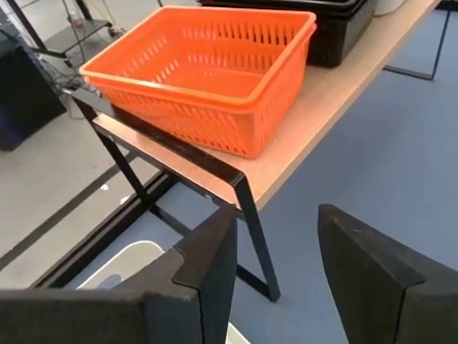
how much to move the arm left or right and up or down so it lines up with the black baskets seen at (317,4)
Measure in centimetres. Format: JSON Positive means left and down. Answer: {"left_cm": -4, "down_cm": -8}
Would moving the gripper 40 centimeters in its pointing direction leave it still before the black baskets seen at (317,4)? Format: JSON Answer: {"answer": false}
